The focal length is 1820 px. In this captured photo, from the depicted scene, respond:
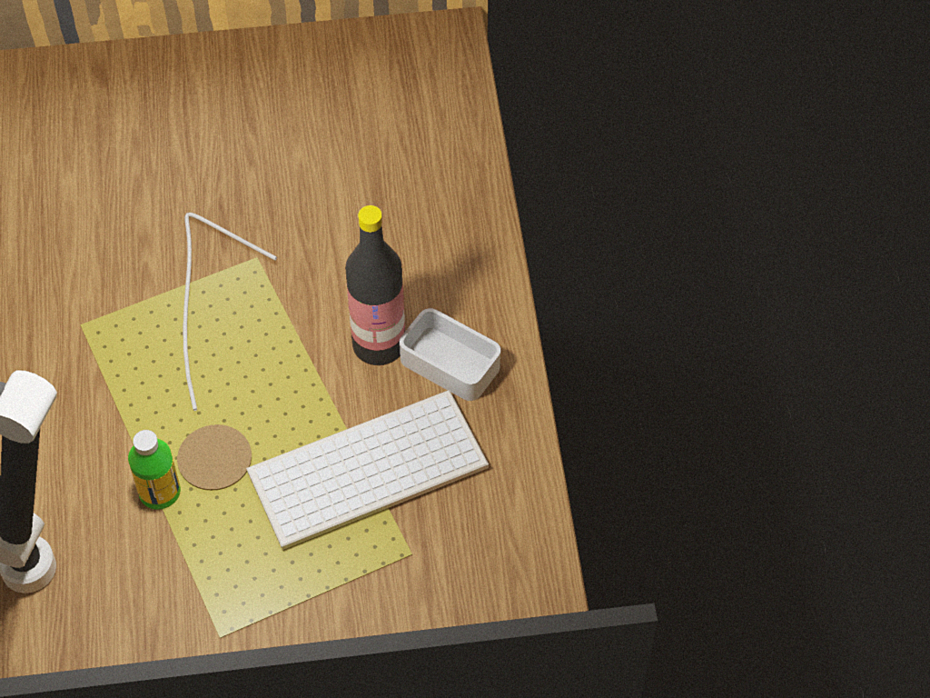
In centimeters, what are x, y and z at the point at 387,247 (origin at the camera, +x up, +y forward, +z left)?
(13.4, 239.9, 10.2)

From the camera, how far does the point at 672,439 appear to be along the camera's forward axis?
3.57 meters

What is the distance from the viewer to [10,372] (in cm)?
256.2

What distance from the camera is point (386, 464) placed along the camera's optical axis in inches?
96.82

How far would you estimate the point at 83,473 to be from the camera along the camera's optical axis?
2.47 metres

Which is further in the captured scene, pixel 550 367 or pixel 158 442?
pixel 550 367

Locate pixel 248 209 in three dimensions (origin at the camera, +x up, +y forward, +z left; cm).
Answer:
(20.9, 271.9, 32.4)

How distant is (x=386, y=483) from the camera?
244.5 centimetres

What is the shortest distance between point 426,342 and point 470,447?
193 mm

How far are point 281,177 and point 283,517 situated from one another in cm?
59.0

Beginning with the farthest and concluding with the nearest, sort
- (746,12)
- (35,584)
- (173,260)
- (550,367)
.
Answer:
(746,12)
(550,367)
(173,260)
(35,584)

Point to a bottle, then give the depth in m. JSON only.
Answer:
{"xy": [375, 293], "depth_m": 2.419}

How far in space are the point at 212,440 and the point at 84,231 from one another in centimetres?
42.2

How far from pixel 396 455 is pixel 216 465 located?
0.805 feet

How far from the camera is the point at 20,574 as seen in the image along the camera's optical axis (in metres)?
2.35

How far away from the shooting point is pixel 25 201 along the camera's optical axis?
107.37 inches

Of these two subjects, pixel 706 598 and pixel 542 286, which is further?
pixel 542 286

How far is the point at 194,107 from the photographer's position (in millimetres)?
2828

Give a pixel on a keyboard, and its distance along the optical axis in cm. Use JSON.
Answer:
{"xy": [366, 469], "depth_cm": 245.5}
